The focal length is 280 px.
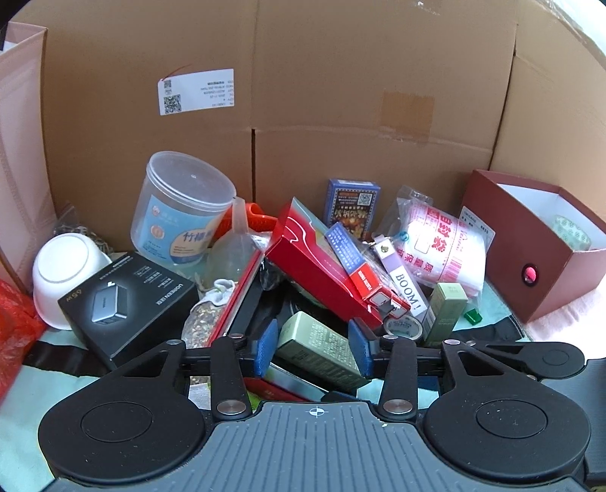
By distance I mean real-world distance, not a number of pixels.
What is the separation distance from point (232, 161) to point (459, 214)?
32.7cm

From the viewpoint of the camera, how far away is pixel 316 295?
193 mm

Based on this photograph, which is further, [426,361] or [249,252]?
[249,252]

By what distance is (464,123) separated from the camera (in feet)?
0.995

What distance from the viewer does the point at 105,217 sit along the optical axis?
0.285 metres

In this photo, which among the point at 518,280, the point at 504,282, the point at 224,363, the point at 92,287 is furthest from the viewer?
the point at 504,282

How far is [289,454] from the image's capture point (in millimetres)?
46

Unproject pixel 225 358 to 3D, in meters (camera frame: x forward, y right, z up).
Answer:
(0.085, -0.029, -0.033)

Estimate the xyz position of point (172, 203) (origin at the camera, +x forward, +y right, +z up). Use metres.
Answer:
(0.210, -0.117, 0.043)

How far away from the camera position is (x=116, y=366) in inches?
5.89

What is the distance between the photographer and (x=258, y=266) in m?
0.195

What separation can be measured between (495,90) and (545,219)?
0.297 meters

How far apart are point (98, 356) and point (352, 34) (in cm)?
37.8

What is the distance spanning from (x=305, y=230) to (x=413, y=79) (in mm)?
219

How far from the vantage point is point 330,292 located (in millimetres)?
193

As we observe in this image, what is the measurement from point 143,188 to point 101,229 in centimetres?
14.7

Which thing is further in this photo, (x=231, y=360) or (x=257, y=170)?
(x=257, y=170)

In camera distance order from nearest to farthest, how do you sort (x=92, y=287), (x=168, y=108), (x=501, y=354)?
(x=501, y=354), (x=92, y=287), (x=168, y=108)

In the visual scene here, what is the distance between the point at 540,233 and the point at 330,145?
25.2 cm

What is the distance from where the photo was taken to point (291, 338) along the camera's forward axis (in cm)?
14.8

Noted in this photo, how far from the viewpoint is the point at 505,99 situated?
0.947 feet

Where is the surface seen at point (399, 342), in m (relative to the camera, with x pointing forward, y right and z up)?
(0.098, 0.032, -0.032)

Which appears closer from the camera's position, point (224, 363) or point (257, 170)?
point (224, 363)
